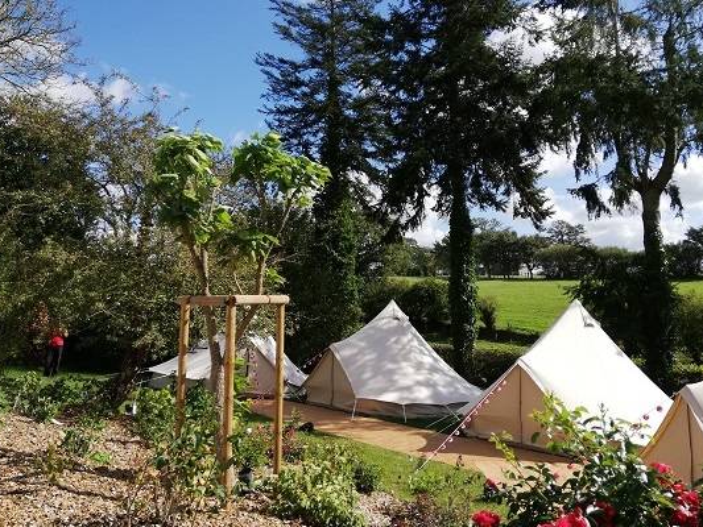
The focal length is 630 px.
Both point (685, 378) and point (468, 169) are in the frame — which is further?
point (468, 169)

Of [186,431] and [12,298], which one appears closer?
[186,431]

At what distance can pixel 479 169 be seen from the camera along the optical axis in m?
16.0

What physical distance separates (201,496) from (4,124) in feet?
44.5

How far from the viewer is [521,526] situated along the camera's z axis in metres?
2.75

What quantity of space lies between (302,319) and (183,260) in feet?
27.7

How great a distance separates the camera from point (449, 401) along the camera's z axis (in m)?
12.0

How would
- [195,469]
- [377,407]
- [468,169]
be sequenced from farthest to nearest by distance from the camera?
1. [468,169]
2. [377,407]
3. [195,469]

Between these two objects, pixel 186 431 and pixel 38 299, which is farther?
pixel 38 299

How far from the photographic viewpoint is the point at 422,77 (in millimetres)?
15754

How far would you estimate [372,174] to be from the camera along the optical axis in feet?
67.4

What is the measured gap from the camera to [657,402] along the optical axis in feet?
32.4

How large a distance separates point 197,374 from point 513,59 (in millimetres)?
10591

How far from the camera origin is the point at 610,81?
1265cm

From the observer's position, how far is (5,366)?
30.2 ft

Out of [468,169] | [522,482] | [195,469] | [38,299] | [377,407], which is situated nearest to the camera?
[522,482]

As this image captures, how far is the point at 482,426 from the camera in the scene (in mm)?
10732

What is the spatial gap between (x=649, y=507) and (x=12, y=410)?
7.45m

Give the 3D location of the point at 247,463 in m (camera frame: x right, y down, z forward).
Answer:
(-0.99, 1.90, 5.98)

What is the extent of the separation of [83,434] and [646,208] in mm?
12850

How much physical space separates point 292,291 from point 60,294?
375 inches

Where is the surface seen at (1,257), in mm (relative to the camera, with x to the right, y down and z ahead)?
(-6099, -103, 11048)

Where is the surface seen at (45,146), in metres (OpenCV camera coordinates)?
(-5.35, -2.04, 11.06)
